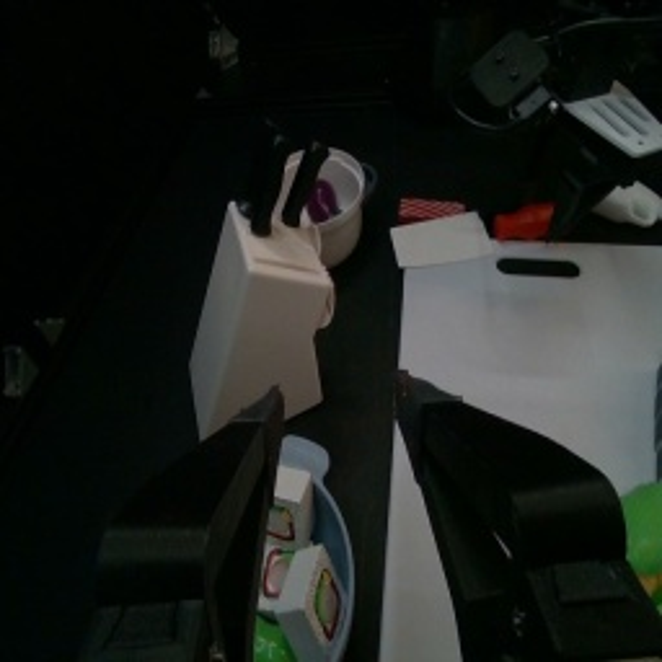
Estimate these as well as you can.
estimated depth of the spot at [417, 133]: 0.542 m
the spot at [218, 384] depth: 0.299 m
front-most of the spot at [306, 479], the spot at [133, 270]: the spot at [306, 479]
